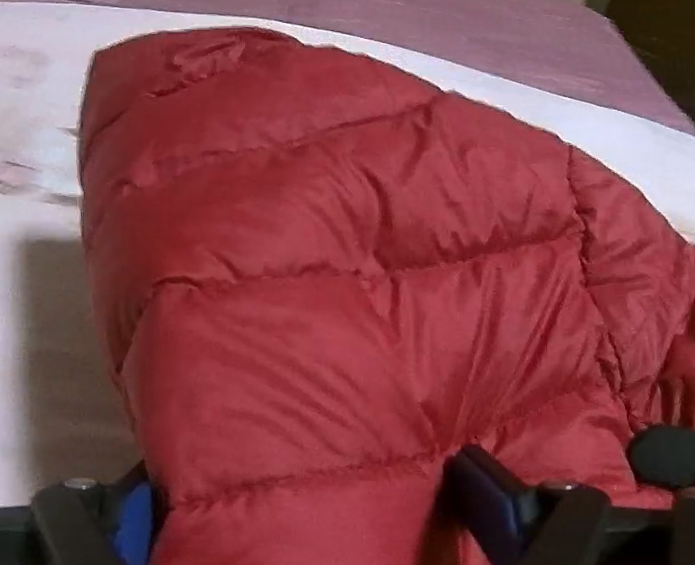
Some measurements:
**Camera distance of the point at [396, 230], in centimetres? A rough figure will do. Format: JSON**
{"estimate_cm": 17}

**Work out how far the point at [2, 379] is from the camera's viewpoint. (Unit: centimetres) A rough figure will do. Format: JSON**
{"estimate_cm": 24}

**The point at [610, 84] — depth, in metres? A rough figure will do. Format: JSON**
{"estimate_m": 1.44}

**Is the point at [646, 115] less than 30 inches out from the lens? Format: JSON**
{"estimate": false}

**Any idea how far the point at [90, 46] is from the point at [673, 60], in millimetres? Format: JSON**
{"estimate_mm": 3237}

